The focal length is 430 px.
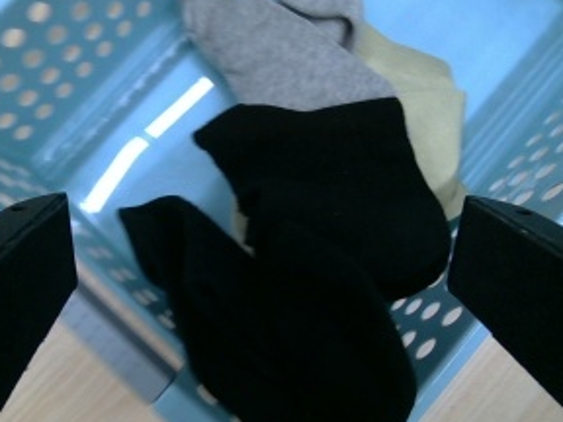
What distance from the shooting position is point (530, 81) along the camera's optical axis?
0.254 meters

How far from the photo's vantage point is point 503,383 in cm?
22.9

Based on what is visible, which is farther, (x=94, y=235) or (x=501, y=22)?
(x=501, y=22)

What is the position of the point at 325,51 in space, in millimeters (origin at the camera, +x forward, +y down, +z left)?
(204, -75, -20)

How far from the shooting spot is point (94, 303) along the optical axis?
141 millimetres

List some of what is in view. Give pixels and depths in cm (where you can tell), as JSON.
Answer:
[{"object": "grey sock", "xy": [268, 45], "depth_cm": 20.4}, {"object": "pale yellow sock", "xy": [427, 96], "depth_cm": 22.6}, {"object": "black socks", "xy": [307, 272]}]

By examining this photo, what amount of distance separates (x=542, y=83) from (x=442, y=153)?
0.086 metres

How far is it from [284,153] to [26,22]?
0.394ft

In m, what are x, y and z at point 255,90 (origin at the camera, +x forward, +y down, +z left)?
(0.205, -0.058, 0.013)

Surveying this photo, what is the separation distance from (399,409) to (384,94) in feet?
0.450

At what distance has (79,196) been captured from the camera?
0.221m

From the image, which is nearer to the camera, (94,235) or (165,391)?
(165,391)

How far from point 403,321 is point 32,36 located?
0.659 ft

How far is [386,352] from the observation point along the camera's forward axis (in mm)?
132

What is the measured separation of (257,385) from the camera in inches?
5.57

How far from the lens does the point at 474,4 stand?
258 mm

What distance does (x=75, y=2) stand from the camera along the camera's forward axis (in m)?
0.178

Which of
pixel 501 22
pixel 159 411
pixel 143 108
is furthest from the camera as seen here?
pixel 501 22
